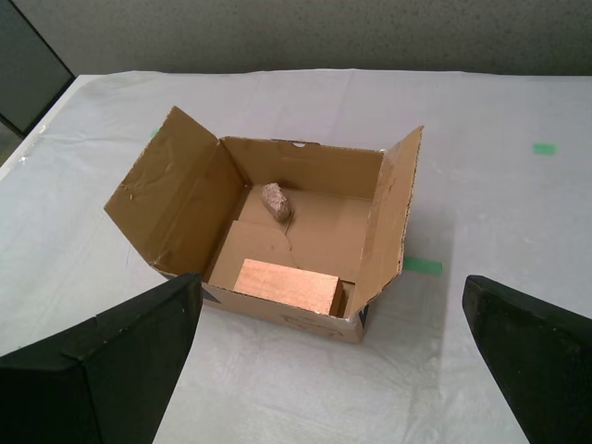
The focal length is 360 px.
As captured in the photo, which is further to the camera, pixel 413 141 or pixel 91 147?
pixel 91 147

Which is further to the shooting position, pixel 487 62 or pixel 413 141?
pixel 487 62

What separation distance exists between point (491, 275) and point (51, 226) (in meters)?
0.681

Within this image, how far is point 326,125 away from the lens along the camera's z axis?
0.593 meters

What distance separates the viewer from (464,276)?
418mm

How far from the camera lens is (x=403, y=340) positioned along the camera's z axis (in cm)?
39.6

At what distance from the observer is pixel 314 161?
18.15 inches

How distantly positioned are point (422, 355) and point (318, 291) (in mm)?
130

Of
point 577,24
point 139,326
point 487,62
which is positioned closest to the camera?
point 139,326

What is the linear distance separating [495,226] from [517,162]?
4.22 inches

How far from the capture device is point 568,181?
449 millimetres

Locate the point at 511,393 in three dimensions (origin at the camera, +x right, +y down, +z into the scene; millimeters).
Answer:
(52, 41, 87)

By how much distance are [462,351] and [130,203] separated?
0.384 metres

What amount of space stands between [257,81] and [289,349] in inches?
19.99

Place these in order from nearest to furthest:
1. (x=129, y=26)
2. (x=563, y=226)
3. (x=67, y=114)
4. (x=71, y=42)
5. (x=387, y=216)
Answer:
(x=387, y=216) < (x=563, y=226) < (x=67, y=114) < (x=129, y=26) < (x=71, y=42)

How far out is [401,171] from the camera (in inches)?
13.20

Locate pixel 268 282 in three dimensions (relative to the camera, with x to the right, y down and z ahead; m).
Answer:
(-0.037, 0.069, 0.424)

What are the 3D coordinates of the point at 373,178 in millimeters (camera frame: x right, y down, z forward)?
(92, -56, 453)

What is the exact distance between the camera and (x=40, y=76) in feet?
6.471

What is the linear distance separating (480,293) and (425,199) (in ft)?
1.326

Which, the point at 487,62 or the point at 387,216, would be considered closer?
the point at 387,216

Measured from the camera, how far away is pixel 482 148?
0.502 meters

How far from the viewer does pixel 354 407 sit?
0.373 metres
